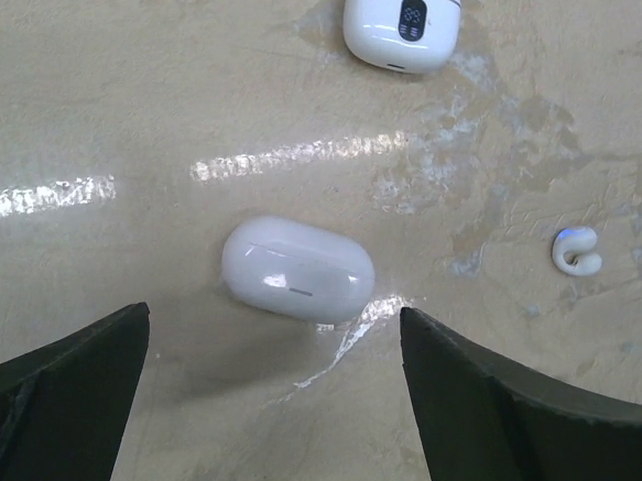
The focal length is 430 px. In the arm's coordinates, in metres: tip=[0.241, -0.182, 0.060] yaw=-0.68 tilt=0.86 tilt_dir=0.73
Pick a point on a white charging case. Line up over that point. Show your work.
White charging case: at (401, 18)
Going straight down, the gripper lands at: (263, 303)
Gap right in the picture ~ 0.058 m
Gap up in the picture ~ 0.121 m
Picture right, in the arm's axes = (cos(yaw), sin(yaw)) = (cos(-0.68), sin(-0.68)) = (0.778, -0.629)
Picture up, in the arm's axes = (-sin(yaw), cos(yaw)) = (0.629, 0.778)
Move = gap right * picture right + gap up * picture up = 0.058 * (0.778, -0.629) + 0.121 * (0.629, 0.778) = (0.121, 0.058) m
New position = tip + move = (0.241, -0.182) + (0.121, 0.058) = (0.362, -0.124) m
Distance to move = sqrt(0.121**2 + 0.058**2) = 0.134 m
Lined up to begin with (within 0.02 m)? 0.134 >= 0.02, so no
